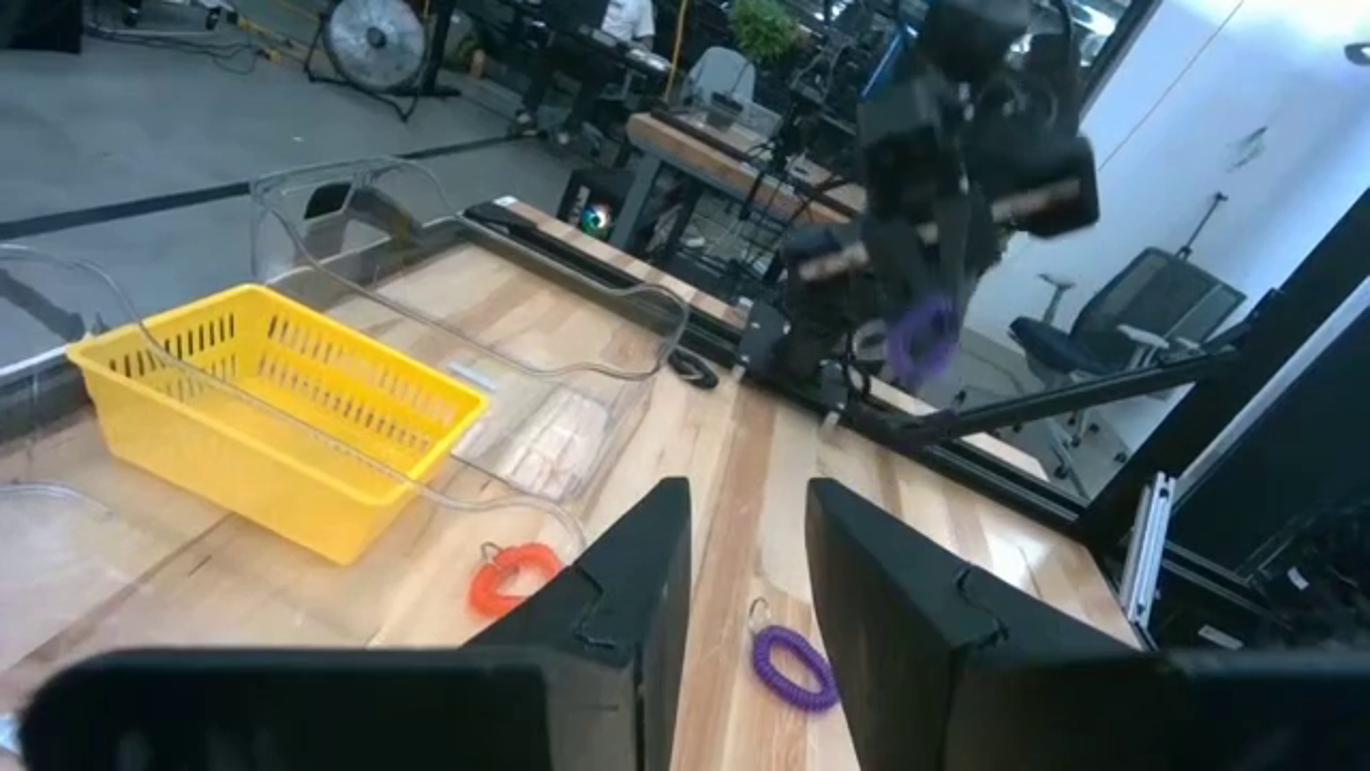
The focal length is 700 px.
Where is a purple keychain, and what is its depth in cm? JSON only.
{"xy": [773, 635], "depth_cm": 41.3}
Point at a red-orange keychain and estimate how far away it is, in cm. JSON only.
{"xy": [521, 557], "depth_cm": 37.7}
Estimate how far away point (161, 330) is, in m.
0.34
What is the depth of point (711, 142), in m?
2.05
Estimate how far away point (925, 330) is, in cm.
39.8
